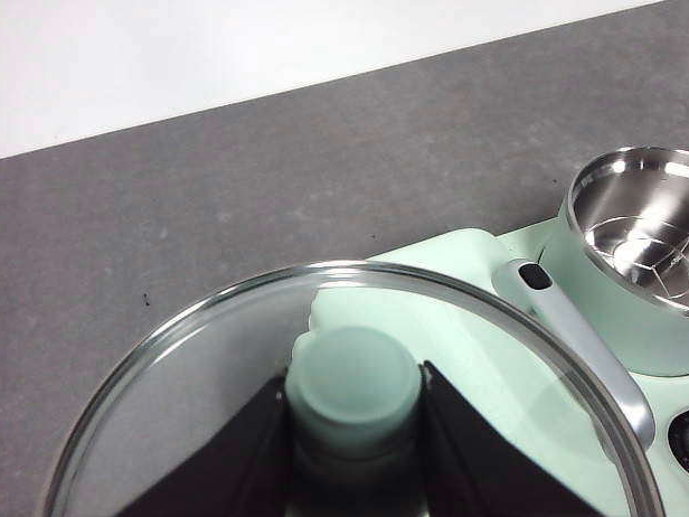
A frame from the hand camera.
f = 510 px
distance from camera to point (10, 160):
622 millimetres
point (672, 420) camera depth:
346 millimetres
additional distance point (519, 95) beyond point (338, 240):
146 millimetres
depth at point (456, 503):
80 millimetres
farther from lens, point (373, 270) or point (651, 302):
point (651, 302)
